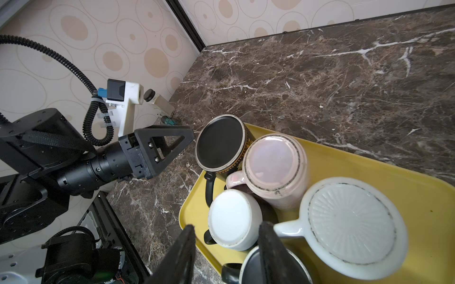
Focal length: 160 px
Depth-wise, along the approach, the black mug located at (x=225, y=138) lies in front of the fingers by 18.0 centimeters.
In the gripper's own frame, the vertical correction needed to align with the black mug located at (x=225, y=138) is 3.0 centimeters down.
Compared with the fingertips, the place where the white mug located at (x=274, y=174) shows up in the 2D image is higher.
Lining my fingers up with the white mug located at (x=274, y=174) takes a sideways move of 6.0 centimeters right.
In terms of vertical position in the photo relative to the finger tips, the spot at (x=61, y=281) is further down.
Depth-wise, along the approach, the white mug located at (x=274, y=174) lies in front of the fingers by 9.5 centimeters.
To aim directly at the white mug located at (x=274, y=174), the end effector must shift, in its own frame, down.
